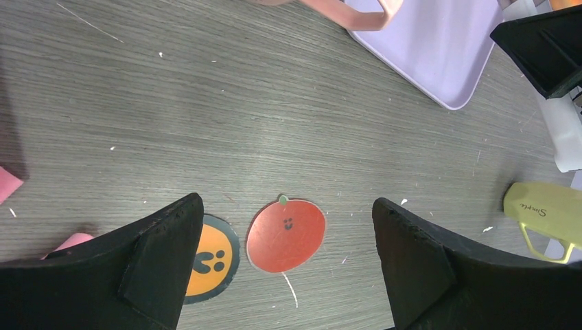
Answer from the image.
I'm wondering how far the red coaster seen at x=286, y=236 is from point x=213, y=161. 107 millimetres
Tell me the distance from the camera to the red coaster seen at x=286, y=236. 294 millimetres
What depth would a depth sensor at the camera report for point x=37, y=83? 177 millimetres
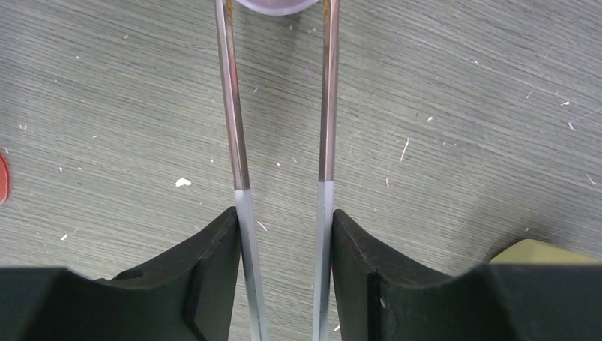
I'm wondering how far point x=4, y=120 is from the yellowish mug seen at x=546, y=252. 373 millimetres
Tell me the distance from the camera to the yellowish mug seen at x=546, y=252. 229 millimetres
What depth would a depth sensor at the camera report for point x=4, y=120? 200 millimetres
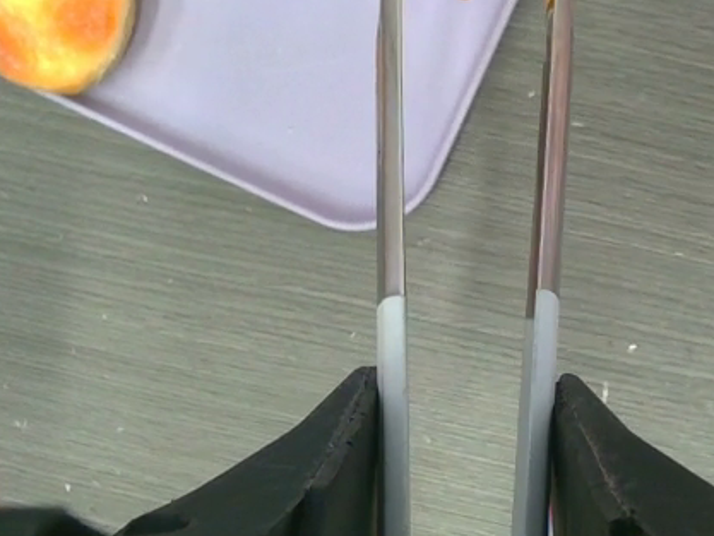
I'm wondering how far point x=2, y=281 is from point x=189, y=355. 87 millimetres
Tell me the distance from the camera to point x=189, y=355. 325 millimetres
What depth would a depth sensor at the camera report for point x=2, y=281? 342 millimetres
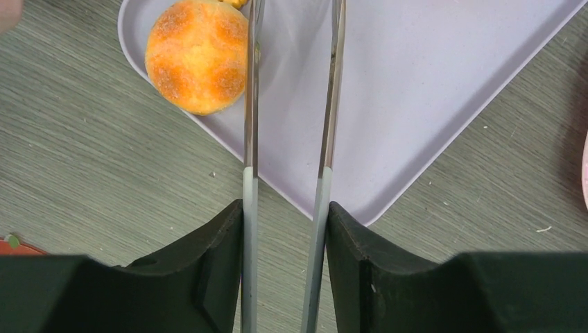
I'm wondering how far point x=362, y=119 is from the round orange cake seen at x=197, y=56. 118 millimetres
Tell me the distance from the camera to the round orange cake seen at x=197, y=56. 167 millimetres
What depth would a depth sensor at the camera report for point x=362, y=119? 215 millimetres
